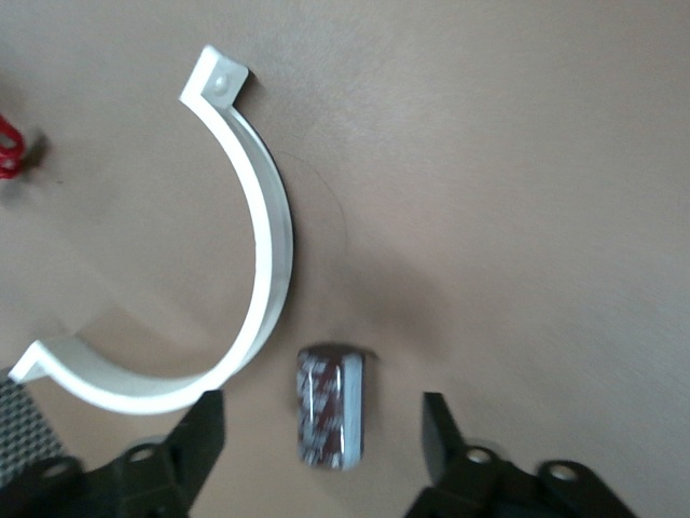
> If the gripper sweeps from the far right of the camera view to the far left, does it pass the white curved clip after or before passing its current position?
After.
> Should I advise someone starting from the white curved clip to search to the right in the image for the electrolytic capacitor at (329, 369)?
Yes.
